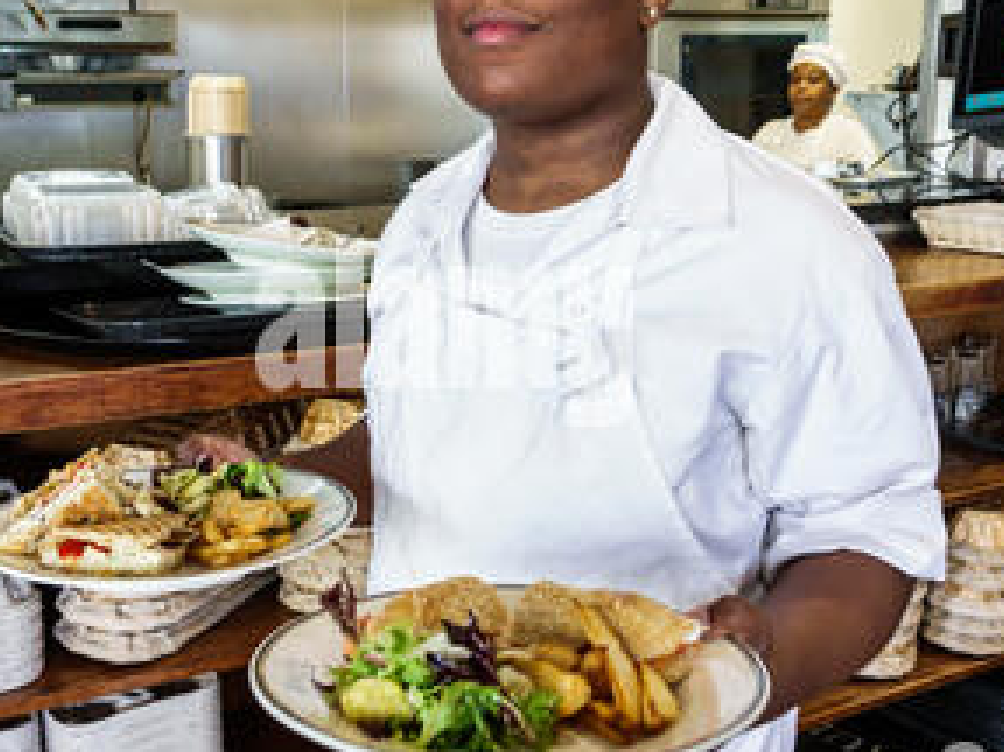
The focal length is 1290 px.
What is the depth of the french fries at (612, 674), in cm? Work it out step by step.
Edges: (589, 604), (632, 733)
Actual size ≈ 11.2 cm
Apparent size = √((632 − 589)² + (733 − 604)²) = 136 px
Distance = focal length × actual size / apparent size = 1290 × 11.2 / 136 = 106.2 cm
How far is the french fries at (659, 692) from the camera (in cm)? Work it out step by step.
Edges: (645, 662), (656, 730)
Actual size ≈ 5.6 cm
Apparent size = √((656 − 645)² + (730 − 662)²) = 69 px
Distance = focal length × actual size / apparent size = 1290 × 5.6 / 69 = 104.7 cm
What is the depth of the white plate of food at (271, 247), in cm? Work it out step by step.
Edges: (191, 230), (376, 245)
Actual size ≈ 30.9 cm
Apparent size = √((376 − 191)² + (245 − 230)²) = 186 px
Distance = focal length × actual size / apparent size = 1290 × 30.9 / 186 = 214.3 cm
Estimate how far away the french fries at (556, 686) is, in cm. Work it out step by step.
Edges: (534, 660), (576, 715)
Actual size ≈ 5.9 cm
Apparent size = √((576 − 534)² + (715 − 660)²) = 69 px
Distance = focal length × actual size / apparent size = 1290 × 5.9 / 69 = 110.3 cm
